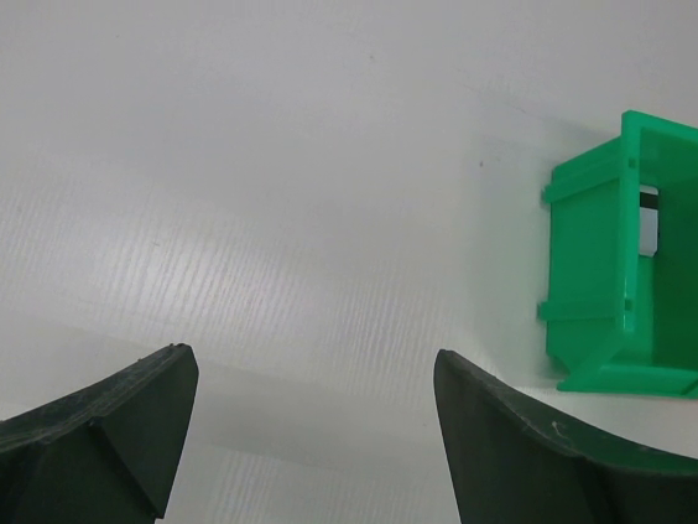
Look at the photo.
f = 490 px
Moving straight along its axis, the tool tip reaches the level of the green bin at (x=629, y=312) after 4 inches.
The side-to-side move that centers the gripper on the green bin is 7 inches right.
